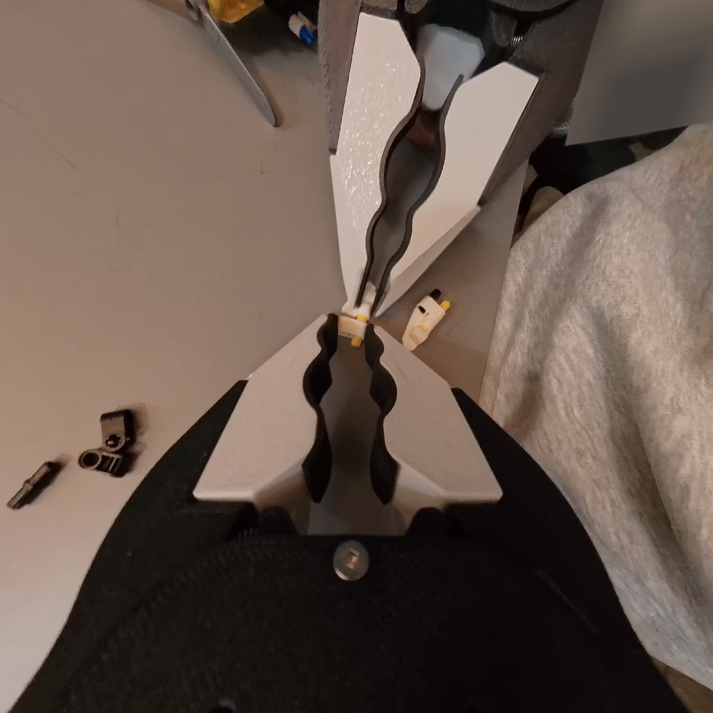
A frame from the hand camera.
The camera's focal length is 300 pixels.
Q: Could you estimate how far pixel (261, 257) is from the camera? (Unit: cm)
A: 15.0 cm.
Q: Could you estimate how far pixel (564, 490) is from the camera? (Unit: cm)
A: 14.6 cm.
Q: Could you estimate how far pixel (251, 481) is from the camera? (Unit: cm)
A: 6.6 cm.
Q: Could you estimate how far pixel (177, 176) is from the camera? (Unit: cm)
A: 14.7 cm.
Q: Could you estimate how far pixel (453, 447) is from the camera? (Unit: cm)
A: 7.5 cm.
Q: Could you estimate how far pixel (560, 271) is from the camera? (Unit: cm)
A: 18.7 cm.
